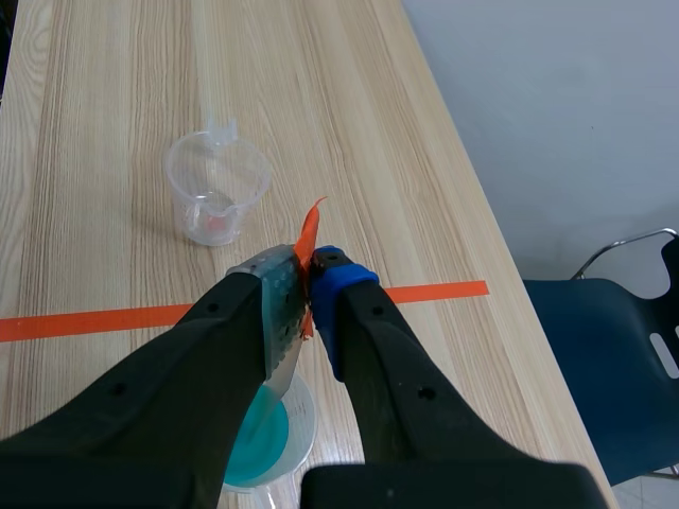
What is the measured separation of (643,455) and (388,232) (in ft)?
2.61

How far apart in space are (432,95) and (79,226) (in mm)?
566

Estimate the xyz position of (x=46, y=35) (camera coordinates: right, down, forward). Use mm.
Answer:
(-365, -263, 497)

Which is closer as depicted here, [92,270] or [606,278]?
[92,270]

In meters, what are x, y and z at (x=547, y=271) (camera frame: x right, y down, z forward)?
(0.648, 0.064, 1.330)

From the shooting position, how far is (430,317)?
49.2 cm

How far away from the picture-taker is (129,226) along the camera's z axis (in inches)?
16.54

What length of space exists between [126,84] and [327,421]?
0.46 m

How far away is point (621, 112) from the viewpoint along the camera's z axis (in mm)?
871

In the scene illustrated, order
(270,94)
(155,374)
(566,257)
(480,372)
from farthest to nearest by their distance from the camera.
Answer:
(566,257), (270,94), (480,372), (155,374)

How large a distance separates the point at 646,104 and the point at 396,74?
21.56 inches

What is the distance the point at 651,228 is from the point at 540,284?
13.71 inches

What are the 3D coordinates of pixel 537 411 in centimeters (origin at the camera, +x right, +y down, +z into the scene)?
(22.3, 18.7, 48.1)

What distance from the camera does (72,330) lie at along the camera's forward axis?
0.36 m

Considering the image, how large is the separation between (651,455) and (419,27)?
3.416 feet

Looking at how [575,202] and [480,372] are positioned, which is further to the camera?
[575,202]

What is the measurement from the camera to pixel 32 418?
0.32m

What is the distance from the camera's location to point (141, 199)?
17.28 inches

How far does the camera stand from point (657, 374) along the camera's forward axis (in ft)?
3.21

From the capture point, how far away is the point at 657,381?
970 mm

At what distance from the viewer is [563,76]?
0.86m

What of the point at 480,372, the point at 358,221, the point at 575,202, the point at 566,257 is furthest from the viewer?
the point at 566,257

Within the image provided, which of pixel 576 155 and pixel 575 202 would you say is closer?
pixel 576 155
